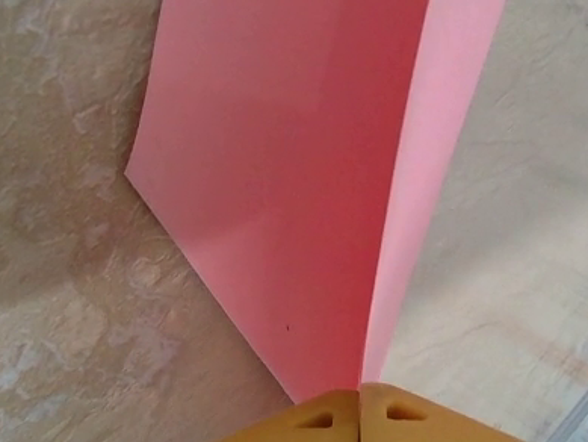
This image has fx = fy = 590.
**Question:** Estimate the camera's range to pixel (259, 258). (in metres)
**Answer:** Approximately 0.10 m

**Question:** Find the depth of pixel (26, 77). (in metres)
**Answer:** Approximately 0.08 m

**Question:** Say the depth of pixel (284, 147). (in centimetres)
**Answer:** Approximately 9 cm

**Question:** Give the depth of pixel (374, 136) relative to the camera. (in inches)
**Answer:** Approximately 3 in

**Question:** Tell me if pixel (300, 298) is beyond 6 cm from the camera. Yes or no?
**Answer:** Yes

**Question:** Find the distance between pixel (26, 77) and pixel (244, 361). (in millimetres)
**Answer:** Approximately 85 mm

